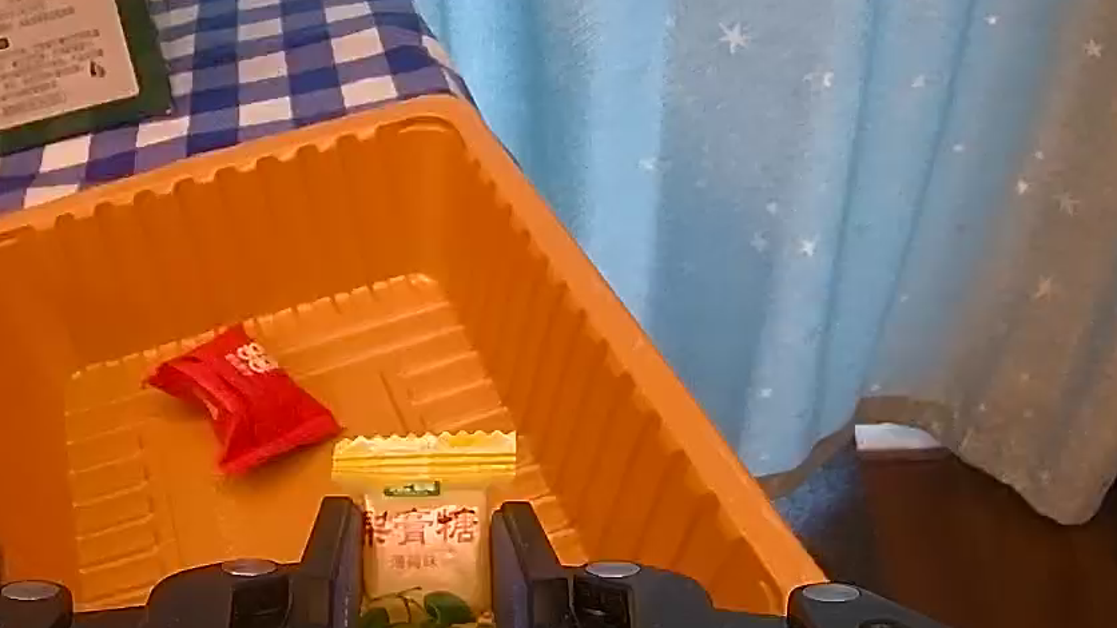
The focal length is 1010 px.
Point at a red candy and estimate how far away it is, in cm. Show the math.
Pixel: (253, 401)
Endpoints: (196, 347), (284, 452)
Size in the image = sqrt((284 - 196)^2 + (452 - 347)^2) = 137 px
True size ≈ 4.9 cm
Depth = focal length * true size / size in the image = 1010 * 4.9 / 137 = 36.1 cm
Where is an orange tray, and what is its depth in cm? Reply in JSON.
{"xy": [378, 245], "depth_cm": 40.3}
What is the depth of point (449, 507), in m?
0.14
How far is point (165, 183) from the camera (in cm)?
37.1
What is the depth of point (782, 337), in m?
0.98
